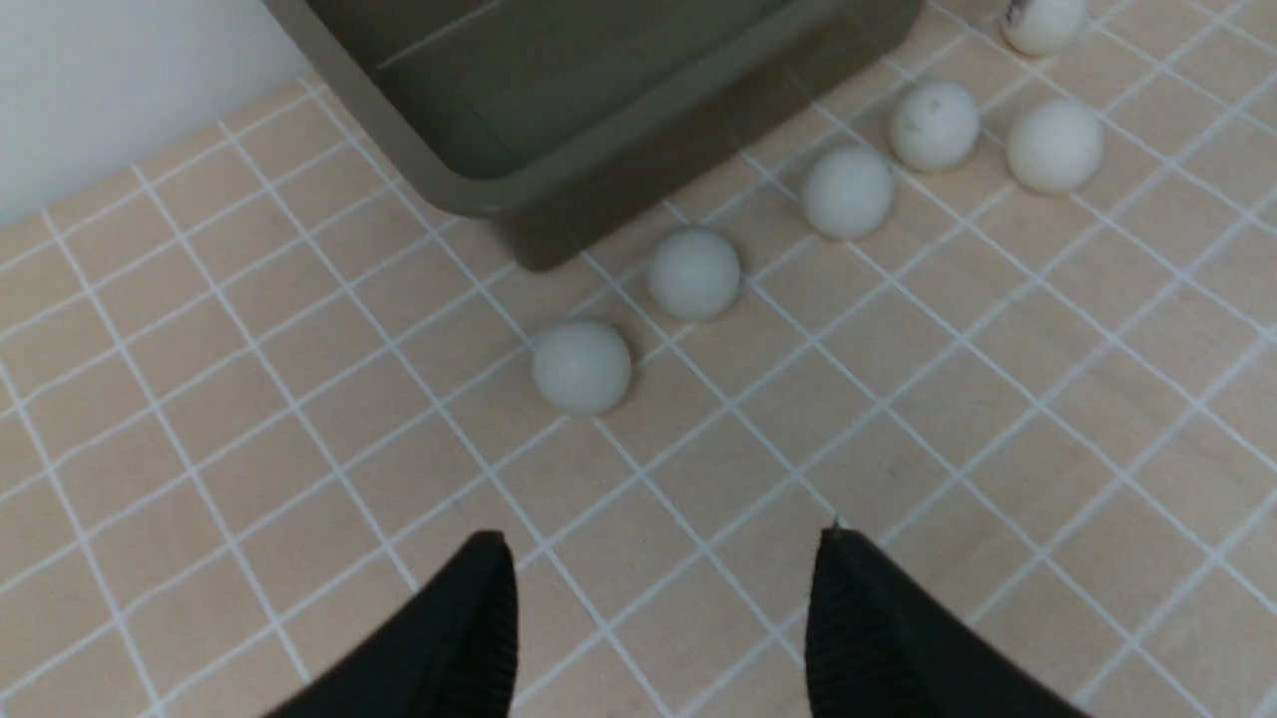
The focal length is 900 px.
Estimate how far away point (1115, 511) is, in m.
0.344
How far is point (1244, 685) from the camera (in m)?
0.310
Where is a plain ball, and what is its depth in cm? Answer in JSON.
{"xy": [579, 350], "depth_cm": 35.7}
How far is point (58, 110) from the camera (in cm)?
43.8
